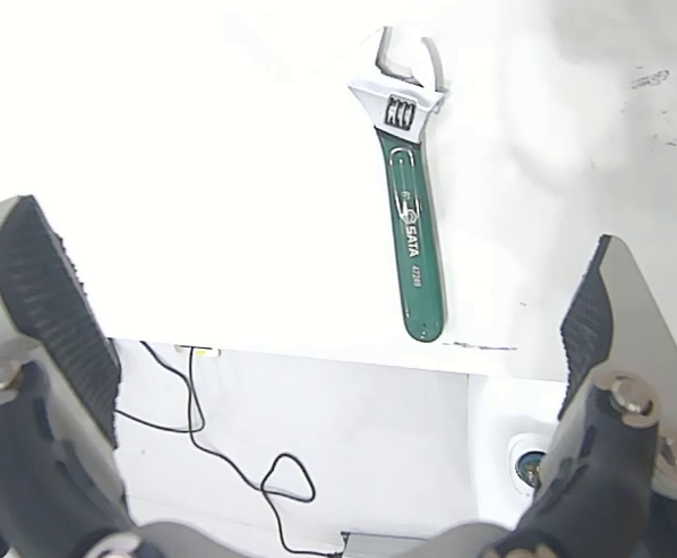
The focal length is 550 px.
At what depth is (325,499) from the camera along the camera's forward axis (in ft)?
4.332

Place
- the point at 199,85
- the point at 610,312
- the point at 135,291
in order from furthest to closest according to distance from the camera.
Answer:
the point at 135,291, the point at 199,85, the point at 610,312

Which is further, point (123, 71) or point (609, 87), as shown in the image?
point (123, 71)

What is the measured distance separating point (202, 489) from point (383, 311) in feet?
4.348

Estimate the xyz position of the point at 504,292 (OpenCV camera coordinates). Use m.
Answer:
(0.080, 0.006, 0.266)

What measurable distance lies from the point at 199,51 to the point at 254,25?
0.106 feet

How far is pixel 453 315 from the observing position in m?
0.281

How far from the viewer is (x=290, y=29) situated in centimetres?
23.3

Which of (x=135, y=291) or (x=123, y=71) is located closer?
(x=123, y=71)

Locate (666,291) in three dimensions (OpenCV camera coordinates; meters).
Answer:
(0.146, 0.006, 0.242)

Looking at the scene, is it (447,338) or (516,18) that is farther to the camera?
(447,338)

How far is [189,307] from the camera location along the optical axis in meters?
0.334

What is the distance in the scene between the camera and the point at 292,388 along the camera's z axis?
1191mm

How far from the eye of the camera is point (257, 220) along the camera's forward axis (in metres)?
0.288

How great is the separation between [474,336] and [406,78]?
13.4 centimetres

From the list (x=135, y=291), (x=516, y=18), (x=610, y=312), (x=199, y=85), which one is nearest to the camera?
(x=610, y=312)

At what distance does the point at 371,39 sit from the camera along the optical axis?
224 mm

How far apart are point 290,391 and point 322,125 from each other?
3.282 ft

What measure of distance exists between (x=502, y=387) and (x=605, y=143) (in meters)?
0.464

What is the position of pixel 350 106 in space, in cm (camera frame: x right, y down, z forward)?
(0.6, -7.9, 24.3)

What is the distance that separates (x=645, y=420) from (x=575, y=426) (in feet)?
0.036

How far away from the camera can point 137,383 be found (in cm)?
133.7

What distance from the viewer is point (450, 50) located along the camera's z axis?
0.714ft
